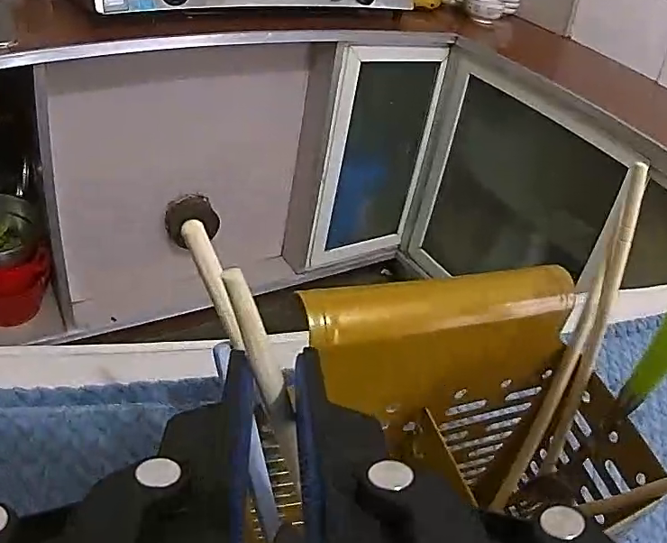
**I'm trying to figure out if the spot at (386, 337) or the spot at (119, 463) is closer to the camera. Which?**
The spot at (386, 337)

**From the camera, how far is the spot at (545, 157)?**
110.1 centimeters

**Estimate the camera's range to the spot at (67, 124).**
87.3 centimeters

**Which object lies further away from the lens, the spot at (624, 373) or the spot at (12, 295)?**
The spot at (12, 295)

